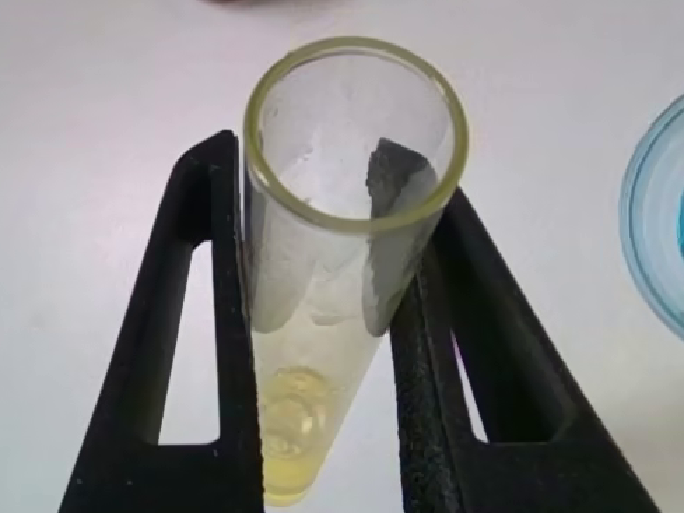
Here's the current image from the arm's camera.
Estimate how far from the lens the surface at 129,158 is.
40.5 cm or so.
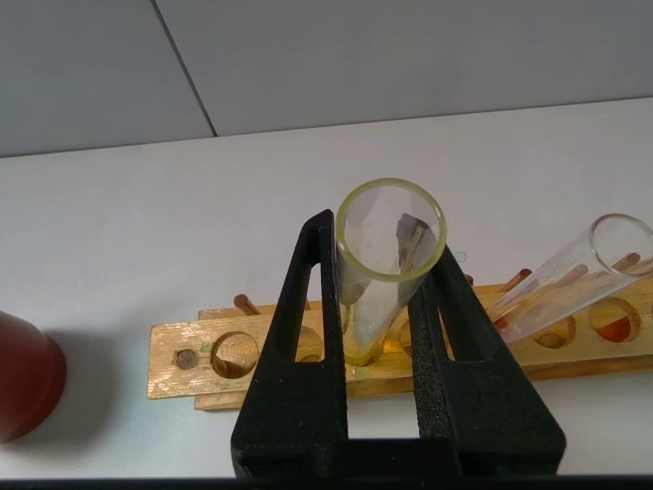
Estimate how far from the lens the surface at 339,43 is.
29.7 cm or so.
